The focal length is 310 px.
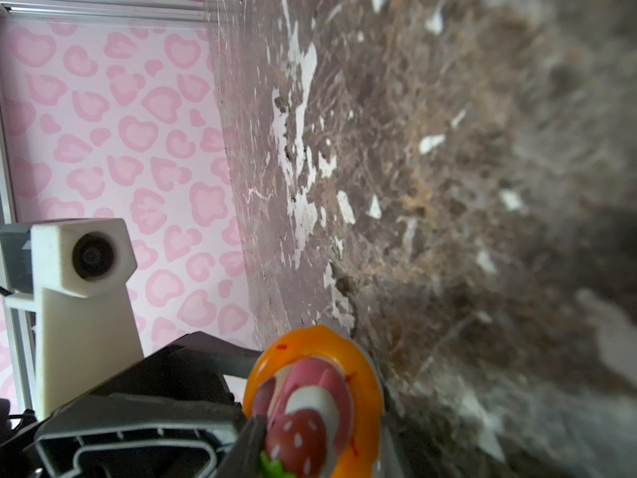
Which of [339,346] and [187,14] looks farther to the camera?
[187,14]

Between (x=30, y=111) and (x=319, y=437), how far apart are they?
798 millimetres

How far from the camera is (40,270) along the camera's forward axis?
0.135 metres

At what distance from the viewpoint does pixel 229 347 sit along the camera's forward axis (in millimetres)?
158

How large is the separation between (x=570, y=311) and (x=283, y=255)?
206 millimetres

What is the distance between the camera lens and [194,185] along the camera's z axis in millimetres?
674

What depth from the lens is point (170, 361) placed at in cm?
16.5

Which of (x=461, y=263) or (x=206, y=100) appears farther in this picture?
(x=206, y=100)

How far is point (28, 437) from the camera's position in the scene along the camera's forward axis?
12.5 centimetres

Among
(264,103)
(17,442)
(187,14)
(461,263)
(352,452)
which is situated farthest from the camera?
(187,14)

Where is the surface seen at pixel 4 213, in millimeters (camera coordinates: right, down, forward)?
(-545, -40, 549)

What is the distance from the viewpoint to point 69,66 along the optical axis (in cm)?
62.7

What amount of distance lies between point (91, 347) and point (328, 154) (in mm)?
138

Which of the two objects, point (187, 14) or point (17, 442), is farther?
point (187, 14)

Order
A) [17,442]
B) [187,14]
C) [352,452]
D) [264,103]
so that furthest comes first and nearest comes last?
[187,14], [264,103], [17,442], [352,452]

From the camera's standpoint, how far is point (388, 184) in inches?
3.38

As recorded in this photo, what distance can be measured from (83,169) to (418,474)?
751mm

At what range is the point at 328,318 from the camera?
0.153 m

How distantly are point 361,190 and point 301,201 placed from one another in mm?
73

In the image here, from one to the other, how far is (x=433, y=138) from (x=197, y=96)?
738 millimetres

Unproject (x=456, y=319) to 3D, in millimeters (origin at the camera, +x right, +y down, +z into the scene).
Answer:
(30, 16, 67)

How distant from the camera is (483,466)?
0.212 feet

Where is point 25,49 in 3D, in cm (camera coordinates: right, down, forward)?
(-55.1, -33.1, 60.8)
